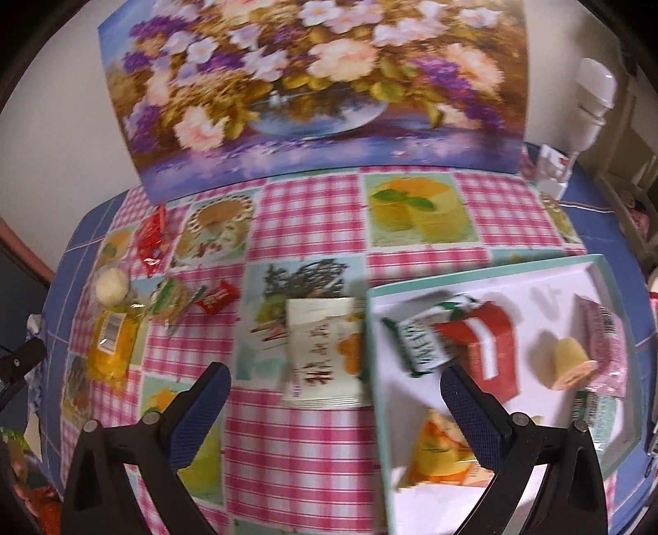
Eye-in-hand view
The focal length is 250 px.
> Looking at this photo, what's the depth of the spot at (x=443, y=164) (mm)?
~277 mm
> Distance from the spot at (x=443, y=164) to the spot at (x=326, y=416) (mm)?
~314 mm
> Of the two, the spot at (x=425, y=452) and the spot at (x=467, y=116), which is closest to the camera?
the spot at (x=425, y=452)
